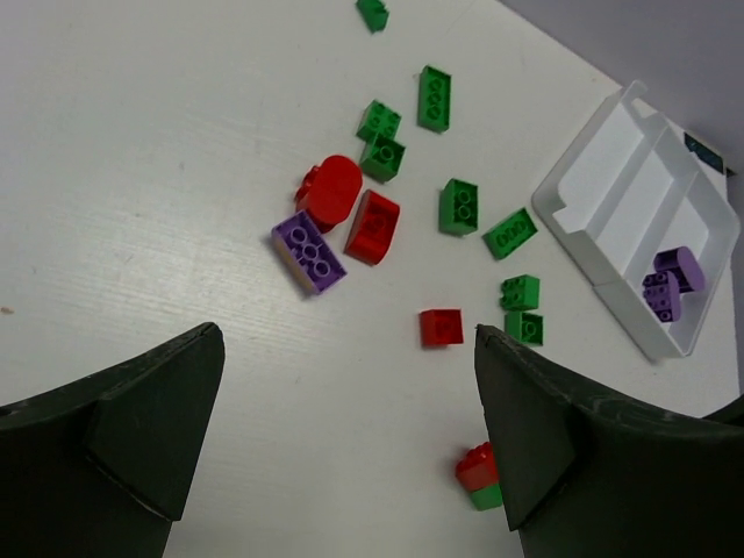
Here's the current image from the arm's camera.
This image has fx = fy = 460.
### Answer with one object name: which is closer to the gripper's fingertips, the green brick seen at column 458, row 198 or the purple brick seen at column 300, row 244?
The purple brick.

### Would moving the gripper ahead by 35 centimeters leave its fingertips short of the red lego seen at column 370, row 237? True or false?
False.

